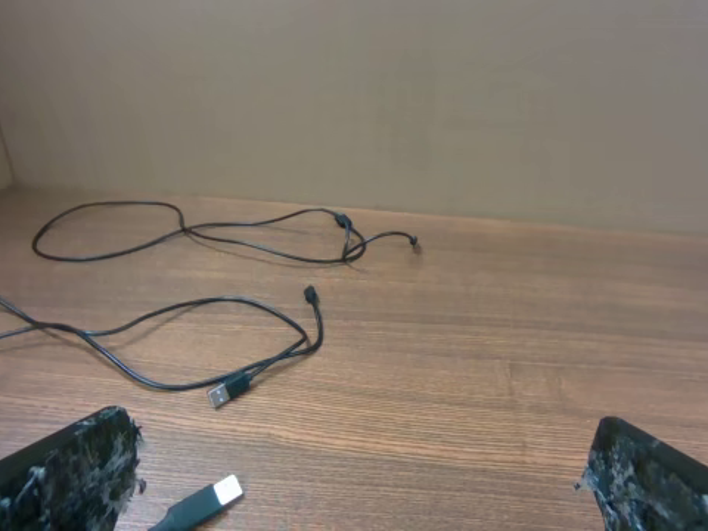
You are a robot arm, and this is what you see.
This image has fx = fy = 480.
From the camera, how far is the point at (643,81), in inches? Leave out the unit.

20.2

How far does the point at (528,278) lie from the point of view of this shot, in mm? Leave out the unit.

485

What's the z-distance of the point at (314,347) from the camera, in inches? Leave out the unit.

15.0

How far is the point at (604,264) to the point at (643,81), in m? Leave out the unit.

0.207

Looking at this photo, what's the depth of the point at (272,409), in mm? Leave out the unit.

324

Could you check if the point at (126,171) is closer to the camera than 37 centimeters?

no

